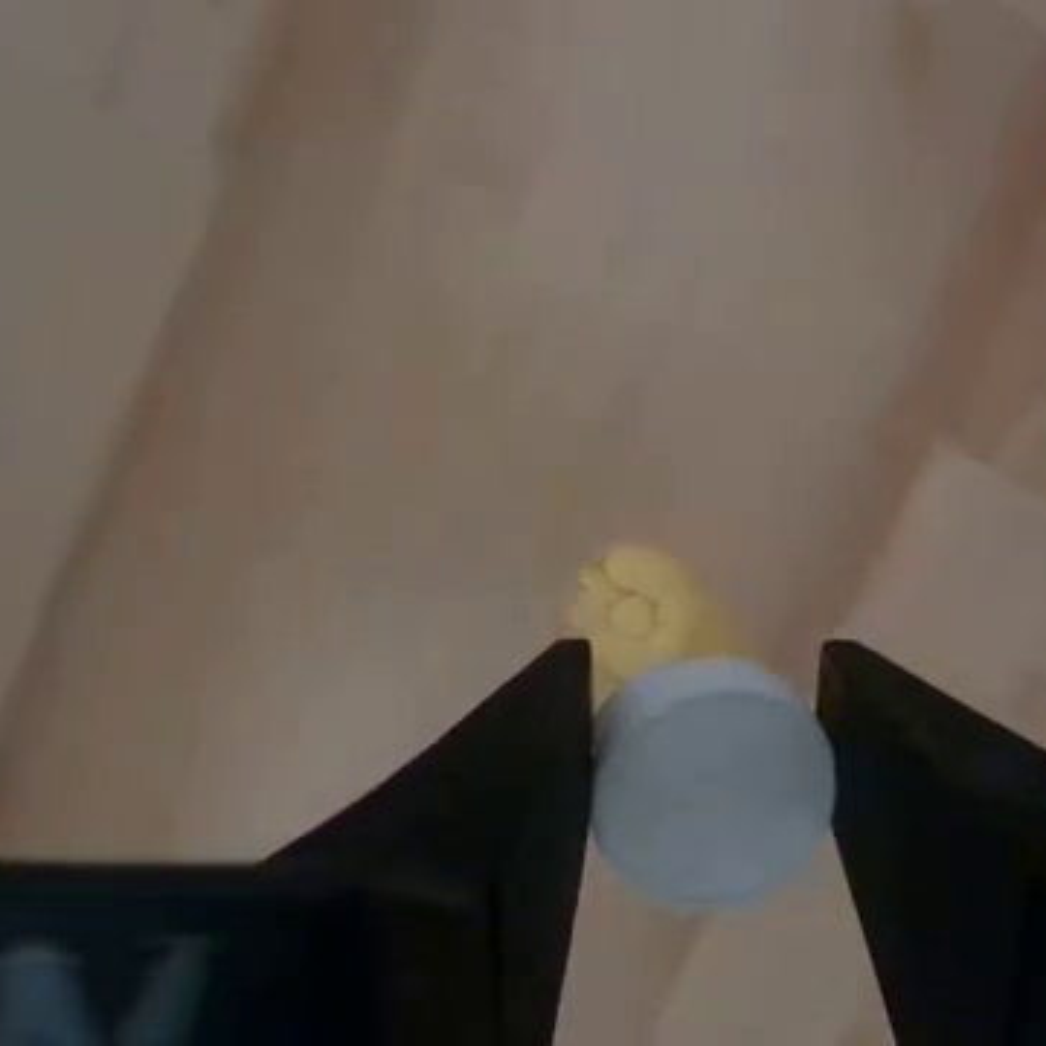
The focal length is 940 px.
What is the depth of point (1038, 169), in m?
0.185
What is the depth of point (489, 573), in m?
0.174
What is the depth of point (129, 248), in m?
0.151
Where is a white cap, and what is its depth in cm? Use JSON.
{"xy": [719, 785], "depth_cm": 9.6}
